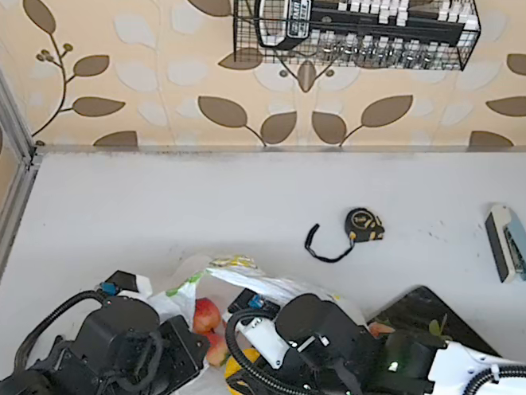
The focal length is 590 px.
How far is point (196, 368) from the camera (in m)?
0.616
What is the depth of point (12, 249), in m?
1.086
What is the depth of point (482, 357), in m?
0.536
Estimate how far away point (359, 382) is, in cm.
58.3
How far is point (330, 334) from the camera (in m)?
0.571
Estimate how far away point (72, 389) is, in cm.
52.8
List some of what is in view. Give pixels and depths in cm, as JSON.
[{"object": "grey blue stapler", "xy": [508, 241], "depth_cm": 104.2}]
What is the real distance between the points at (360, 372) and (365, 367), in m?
0.007
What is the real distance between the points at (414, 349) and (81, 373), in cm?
31.5
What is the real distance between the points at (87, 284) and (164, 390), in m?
0.144
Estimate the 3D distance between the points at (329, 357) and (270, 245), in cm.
50.3
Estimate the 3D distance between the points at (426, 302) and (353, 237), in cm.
16.9
